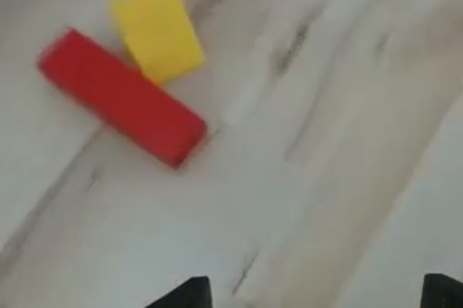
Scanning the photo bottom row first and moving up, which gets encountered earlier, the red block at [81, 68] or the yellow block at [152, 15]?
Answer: the red block
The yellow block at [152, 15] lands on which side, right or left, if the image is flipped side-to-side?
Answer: right
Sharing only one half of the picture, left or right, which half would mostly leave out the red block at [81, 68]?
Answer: right
